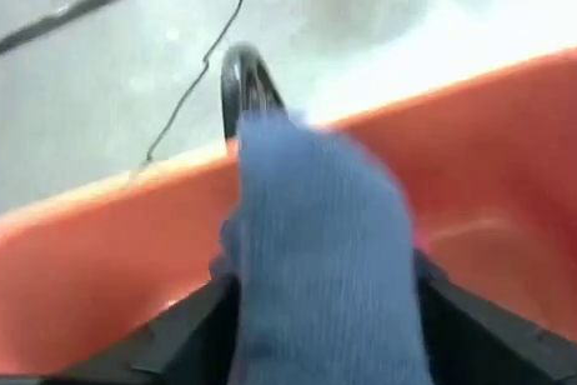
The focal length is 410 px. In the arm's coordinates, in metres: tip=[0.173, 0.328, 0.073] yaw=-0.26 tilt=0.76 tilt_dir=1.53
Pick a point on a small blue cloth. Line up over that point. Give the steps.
Small blue cloth: pixel (320, 288)
Spot straight below the gripper: (329, 299)
Gap right in the picture ~ 0.002 m
Gap up in the picture ~ -0.005 m (measured parallel to the ground, though from here the point appears above the landing spot)
Picture right, in the arm's axes = (cos(yaw), sin(yaw)) = (cos(-0.26), sin(-0.26)) = (0.966, -0.257)
Picture up, in the arm's axes = (-sin(yaw), cos(yaw)) = (0.257, 0.966)
Move = gap right * picture right + gap up * picture up = 0.002 * (0.966, -0.257) + (-0.005) * (0.257, 0.966) = (0.001, -0.005) m
New position = tip + move = (0.173, 0.328) + (0.001, -0.005) = (0.174, 0.323) m
Distance to move = sqrt(0.001**2 + (-0.005)**2) = 0.005 m
Lined up already (within 0.02 m)? 0.005 < 0.02, so yes
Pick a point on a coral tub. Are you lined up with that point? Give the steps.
Coral tub: pixel (538, 188)
Spot straight below the gripper: (329, 299)
Gap right in the picture ~ 0.068 m
Gap up in the picture ~ 0.038 m
Picture right, in the arm's axes = (cos(yaw), sin(yaw)) = (cos(-0.26), sin(-0.26)) = (0.966, -0.257)
Picture up, in the arm's axes = (-sin(yaw), cos(yaw)) = (0.257, 0.966)
Move = gap right * picture right + gap up * picture up = 0.068 * (0.966, -0.257) + 0.038 * (0.257, 0.966) = (0.075, 0.019) m
New position = tip + move = (0.173, 0.328) + (0.075, 0.019) = (0.248, 0.347) m
Distance to move = sqrt(0.075**2 + 0.019**2) = 0.077 m
Lined up (within 0.02 m)? 0.077 >= 0.02, so no
